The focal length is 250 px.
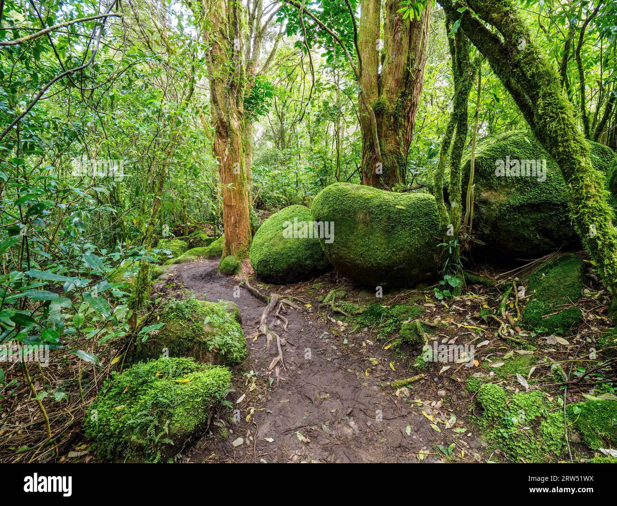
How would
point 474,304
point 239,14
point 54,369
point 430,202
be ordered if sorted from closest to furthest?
1. point 54,369
2. point 474,304
3. point 430,202
4. point 239,14

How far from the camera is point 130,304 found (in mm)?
2994

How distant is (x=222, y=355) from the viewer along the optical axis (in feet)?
10.8

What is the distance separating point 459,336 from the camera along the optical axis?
10.6ft

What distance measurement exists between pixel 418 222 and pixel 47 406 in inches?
201

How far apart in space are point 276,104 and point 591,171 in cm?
1326

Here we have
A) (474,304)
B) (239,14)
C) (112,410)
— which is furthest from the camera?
(239,14)

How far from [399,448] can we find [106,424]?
257 cm

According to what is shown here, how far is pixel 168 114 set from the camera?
2742mm

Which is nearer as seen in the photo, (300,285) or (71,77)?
(71,77)

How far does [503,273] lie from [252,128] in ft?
41.7

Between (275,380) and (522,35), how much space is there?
4444 millimetres

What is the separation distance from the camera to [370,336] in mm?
3850

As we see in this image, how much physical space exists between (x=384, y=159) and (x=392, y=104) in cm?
115

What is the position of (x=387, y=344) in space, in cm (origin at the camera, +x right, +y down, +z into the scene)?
(112, 129, 357)

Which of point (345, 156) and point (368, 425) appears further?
point (345, 156)

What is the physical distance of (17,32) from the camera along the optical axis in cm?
203

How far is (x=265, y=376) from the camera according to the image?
3320 mm

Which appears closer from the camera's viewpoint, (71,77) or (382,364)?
(71,77)

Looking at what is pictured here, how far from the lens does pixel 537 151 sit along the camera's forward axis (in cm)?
372

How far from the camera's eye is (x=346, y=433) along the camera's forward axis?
2.52m

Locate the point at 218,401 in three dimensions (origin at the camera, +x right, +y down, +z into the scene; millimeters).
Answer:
(-948, 1552, 2650)

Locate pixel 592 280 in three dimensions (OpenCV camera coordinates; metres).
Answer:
(3.39, 0.33, 3.02)
